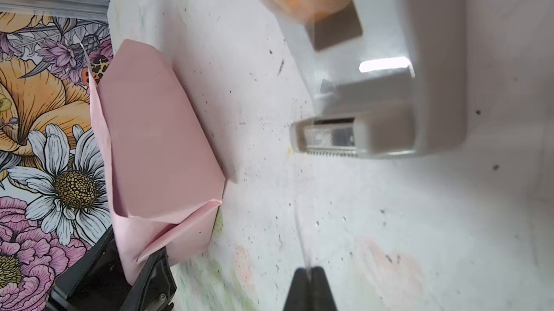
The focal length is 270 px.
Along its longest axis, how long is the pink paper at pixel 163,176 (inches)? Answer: Approximately 9.2 in.
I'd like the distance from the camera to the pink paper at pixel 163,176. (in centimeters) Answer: Approximately 22.0 cm.
